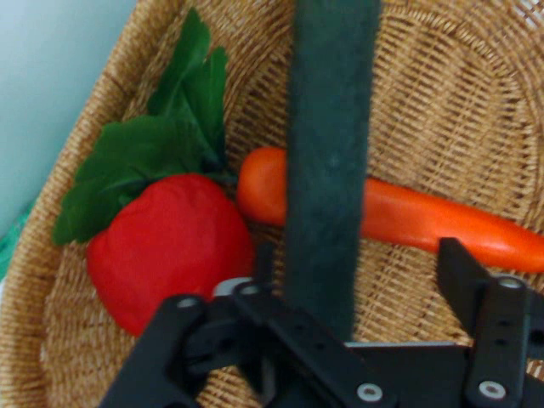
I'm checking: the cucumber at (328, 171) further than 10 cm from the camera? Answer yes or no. Yes.
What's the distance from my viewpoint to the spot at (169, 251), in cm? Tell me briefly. About 23 cm from the camera.
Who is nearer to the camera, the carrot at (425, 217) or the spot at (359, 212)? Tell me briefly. It looks like the spot at (359, 212) is nearer.
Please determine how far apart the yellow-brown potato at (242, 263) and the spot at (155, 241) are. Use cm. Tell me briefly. This image doesn't seem to have a yellow-brown potato in it.
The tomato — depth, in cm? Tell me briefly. Roughly 23 cm.
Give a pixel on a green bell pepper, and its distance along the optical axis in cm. I can't tell, because I don't see any green bell pepper.
